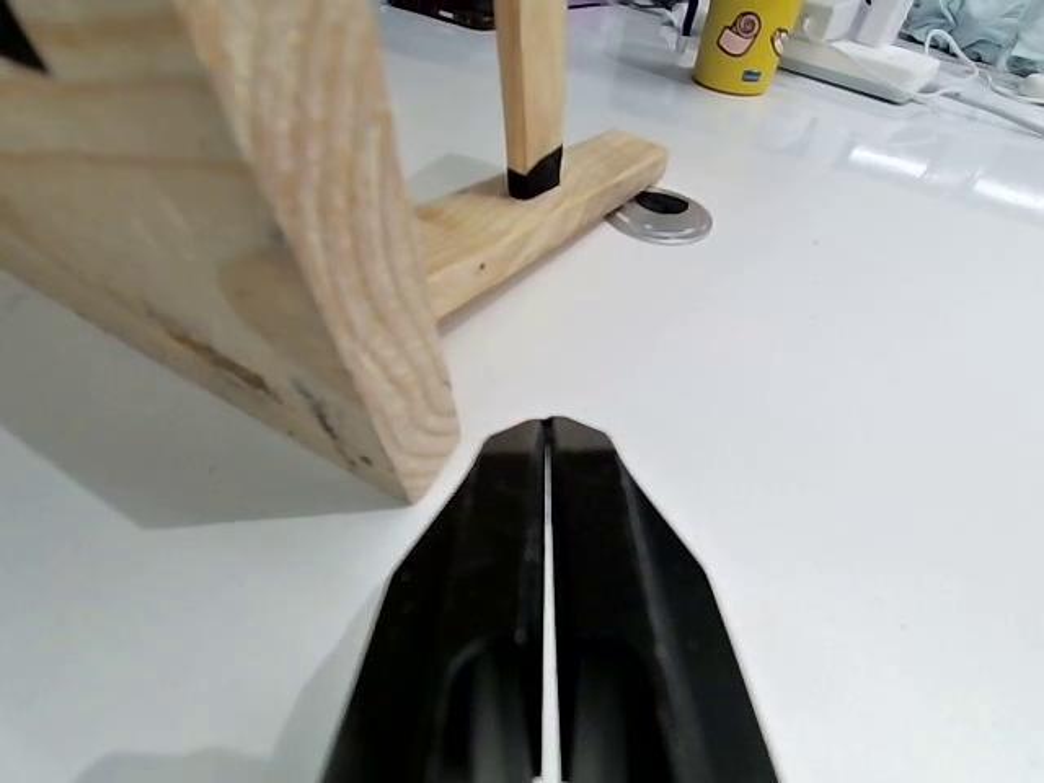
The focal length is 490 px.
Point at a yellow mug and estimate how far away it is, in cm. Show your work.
Location: (744, 31)
Opposite edges: (703, 31), (780, 51)
Span in the image = sqrt((780 - 703)^2 + (51 - 31)^2) = 80 px
True span: about 6.7 cm
Depth = focal length * true span / span in the image = 490 * 6.7 / 80 = 41.0 cm
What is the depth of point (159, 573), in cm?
11.9
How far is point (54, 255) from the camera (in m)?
0.132
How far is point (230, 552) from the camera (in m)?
0.124
